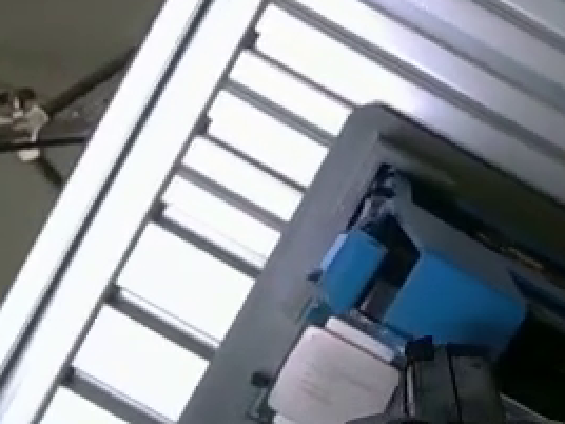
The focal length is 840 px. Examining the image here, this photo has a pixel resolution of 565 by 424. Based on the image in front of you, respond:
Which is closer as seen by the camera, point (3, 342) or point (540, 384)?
point (540, 384)

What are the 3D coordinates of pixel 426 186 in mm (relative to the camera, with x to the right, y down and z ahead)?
(57, -10, 327)

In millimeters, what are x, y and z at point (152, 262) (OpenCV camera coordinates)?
(-52, 20, 353)

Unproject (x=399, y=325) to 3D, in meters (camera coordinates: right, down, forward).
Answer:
(0.026, 0.025, 0.185)

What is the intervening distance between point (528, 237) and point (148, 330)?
6.26 inches

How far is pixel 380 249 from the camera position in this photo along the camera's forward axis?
195 millimetres

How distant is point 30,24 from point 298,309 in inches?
36.75

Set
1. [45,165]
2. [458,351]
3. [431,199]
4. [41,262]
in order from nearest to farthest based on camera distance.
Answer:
[458,351] → [431,199] → [41,262] → [45,165]

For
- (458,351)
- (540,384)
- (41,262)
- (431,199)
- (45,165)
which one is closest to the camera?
(458,351)

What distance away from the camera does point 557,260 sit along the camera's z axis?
0.32 metres

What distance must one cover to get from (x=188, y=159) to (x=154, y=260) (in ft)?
0.14

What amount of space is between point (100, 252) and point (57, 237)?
0.061ft

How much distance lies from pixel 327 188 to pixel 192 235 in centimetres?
6.0

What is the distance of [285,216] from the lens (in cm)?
34.4

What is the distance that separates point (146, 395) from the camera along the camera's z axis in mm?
361

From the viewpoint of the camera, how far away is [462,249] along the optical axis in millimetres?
206

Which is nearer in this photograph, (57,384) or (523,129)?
(523,129)

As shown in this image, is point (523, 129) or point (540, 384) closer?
point (540, 384)

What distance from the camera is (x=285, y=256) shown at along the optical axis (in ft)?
1.12

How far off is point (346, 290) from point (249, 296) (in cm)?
15.4

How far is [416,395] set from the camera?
0.482 ft

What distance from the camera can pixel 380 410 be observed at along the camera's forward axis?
1.081 ft

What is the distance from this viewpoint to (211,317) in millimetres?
353
